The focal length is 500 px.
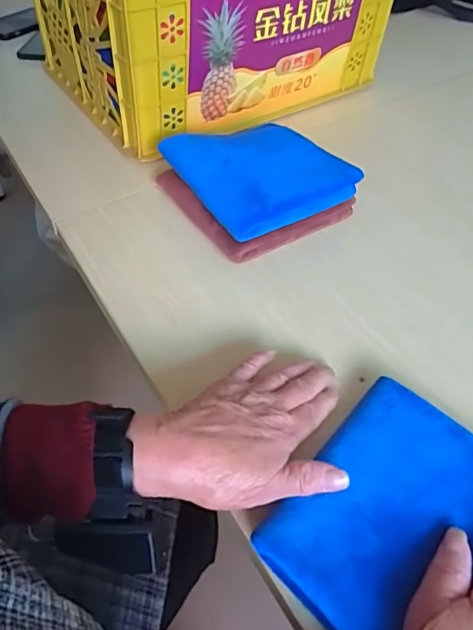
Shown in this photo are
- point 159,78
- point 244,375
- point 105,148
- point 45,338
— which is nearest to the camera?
point 244,375

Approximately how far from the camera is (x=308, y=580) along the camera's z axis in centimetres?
33.4

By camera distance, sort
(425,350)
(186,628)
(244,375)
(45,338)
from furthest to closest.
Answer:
(45,338), (186,628), (425,350), (244,375)

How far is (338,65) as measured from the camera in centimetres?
77.3

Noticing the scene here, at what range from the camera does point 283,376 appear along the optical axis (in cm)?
41.3

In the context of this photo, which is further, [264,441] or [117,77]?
[117,77]

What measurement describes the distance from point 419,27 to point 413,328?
2.883 feet

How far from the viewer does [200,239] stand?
0.543m

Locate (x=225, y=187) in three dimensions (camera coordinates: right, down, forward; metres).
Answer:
(-0.013, -0.140, 0.530)

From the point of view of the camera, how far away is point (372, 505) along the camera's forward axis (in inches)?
14.37

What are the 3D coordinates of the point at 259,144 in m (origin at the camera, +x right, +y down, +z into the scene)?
(0.027, -0.208, 0.583)

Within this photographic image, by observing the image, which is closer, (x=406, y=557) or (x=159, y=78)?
(x=406, y=557)

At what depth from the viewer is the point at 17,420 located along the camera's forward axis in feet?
1.090

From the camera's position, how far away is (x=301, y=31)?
0.672m

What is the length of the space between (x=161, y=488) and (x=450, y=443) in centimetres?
21.5

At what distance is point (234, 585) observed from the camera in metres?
1.127

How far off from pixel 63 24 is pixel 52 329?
94.2 cm

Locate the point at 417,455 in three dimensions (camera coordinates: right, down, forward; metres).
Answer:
(0.127, 0.097, 0.390)

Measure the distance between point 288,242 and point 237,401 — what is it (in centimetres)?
24.7

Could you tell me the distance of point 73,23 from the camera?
0.656m

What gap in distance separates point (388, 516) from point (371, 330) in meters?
0.169

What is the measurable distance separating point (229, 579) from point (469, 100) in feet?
3.414

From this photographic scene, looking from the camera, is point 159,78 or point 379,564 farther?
point 159,78
